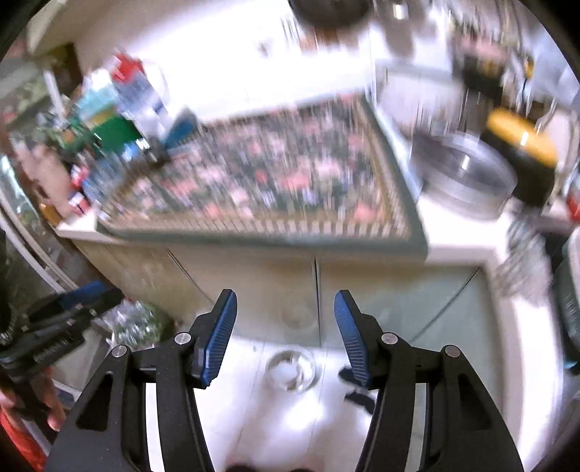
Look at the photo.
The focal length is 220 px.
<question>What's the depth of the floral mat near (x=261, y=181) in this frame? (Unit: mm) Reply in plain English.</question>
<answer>That's 424 mm.</answer>
